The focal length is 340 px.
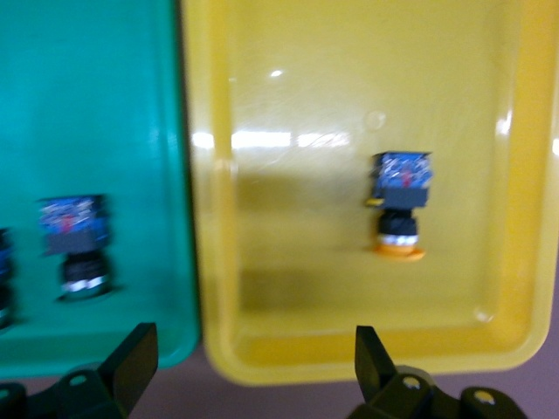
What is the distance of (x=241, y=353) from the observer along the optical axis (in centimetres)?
26.0

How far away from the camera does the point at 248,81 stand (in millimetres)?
249

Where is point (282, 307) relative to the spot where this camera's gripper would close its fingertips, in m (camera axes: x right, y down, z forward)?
(0.011, 0.019, 0.112)

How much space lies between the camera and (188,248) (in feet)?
0.803

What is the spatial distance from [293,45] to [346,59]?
4.1cm

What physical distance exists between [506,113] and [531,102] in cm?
1.7

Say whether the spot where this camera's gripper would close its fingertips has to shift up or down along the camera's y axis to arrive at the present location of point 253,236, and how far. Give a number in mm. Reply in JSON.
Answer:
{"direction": "up", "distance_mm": 39}

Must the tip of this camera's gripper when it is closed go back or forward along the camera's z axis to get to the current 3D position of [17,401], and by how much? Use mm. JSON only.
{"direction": "back", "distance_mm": 66}

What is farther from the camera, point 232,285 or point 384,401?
point 232,285

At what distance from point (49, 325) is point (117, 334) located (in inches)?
2.18

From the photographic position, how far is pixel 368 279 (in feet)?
0.907

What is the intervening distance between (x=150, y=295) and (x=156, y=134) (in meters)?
0.126

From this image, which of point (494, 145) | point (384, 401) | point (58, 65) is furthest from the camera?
point (494, 145)

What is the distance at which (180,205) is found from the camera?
241 mm

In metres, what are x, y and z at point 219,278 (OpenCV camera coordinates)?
(-0.045, 0.048, 0.243)

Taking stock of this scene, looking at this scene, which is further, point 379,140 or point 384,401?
point 379,140

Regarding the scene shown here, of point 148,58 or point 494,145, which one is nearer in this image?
point 148,58

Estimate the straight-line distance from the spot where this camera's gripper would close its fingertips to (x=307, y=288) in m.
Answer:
0.115

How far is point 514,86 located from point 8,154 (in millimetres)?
386

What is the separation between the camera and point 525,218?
258mm

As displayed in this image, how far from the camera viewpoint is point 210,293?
243 mm

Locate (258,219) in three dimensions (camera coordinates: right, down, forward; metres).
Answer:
(-0.018, 0.007, 0.264)

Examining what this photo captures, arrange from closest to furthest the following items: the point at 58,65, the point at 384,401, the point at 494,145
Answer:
the point at 384,401 → the point at 58,65 → the point at 494,145

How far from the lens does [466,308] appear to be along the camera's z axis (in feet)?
0.934

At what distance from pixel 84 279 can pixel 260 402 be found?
0.575 feet

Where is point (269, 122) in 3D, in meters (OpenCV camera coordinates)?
(-0.009, -0.066, 0.253)

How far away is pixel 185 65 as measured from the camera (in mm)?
233
